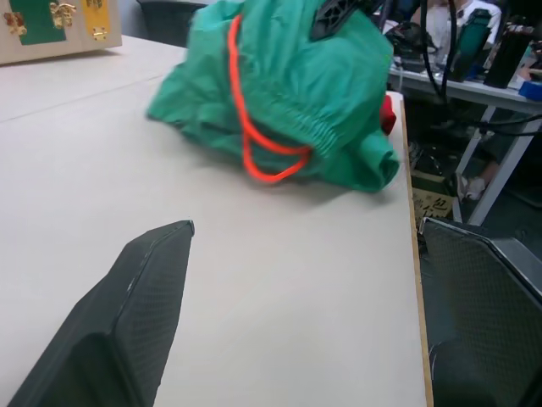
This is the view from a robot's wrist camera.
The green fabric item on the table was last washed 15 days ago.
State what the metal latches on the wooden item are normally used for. They are normally used to fasten something shut.
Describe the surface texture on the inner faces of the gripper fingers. They have a fine, grid-like texture.
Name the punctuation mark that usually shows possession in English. The apostrophe usually shows possession in English.
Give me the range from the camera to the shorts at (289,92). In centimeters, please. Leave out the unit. 26.4
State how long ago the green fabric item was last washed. 15 days ago
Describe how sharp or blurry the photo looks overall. The photo looks somewhat soft and blurry, with little fine detail.
